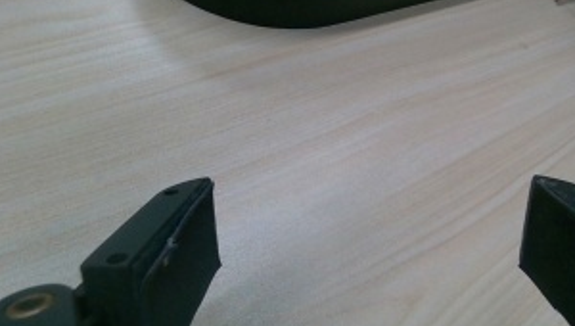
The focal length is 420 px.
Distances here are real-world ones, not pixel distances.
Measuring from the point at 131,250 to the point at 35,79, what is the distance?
13.0 centimetres

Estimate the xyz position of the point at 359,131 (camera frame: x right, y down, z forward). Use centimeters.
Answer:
(3.2, -1.4, 18.2)

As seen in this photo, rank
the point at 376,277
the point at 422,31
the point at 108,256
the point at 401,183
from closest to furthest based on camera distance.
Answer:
the point at 108,256, the point at 376,277, the point at 401,183, the point at 422,31

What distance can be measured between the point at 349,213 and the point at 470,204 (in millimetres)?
56

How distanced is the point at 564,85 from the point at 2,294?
0.907ft

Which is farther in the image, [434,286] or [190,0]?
[190,0]

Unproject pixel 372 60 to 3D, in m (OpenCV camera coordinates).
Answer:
(0.043, -0.052, 0.208)

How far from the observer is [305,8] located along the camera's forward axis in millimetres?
200

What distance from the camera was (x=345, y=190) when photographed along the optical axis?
0.165 metres

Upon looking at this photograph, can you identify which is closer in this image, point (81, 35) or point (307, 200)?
point (307, 200)

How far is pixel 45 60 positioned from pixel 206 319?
120 millimetres

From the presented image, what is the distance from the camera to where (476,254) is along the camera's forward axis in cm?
15.9

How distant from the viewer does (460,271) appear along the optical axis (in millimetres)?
154

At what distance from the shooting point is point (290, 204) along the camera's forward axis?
0.158 m

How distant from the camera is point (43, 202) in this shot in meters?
0.144

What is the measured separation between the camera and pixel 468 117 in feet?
0.655

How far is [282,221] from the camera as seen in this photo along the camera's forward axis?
0.504ft

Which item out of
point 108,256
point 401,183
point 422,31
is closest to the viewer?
point 108,256

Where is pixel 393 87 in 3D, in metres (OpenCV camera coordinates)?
(0.052, -0.037, 0.201)

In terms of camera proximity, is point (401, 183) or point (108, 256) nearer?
point (108, 256)

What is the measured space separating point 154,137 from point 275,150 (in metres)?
0.046

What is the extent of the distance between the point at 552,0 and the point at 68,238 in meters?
0.323

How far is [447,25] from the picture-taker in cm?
23.6
